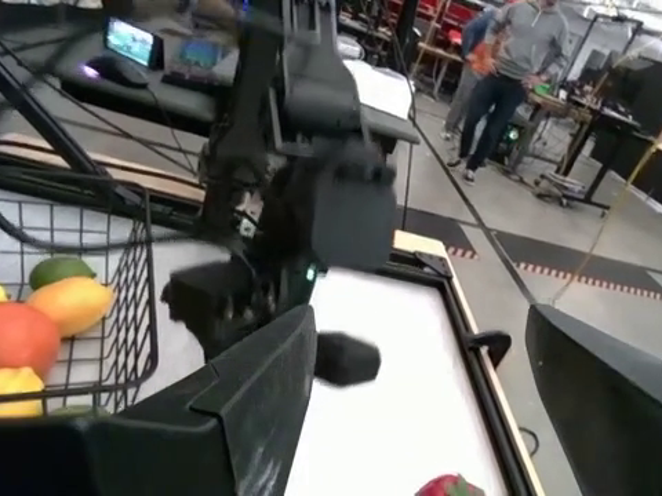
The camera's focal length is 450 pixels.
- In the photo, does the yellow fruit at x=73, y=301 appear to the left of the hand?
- yes
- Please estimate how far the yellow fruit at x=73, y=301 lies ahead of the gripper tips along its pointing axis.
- 0.267 m
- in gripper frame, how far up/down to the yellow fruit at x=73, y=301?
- 0.130 m down
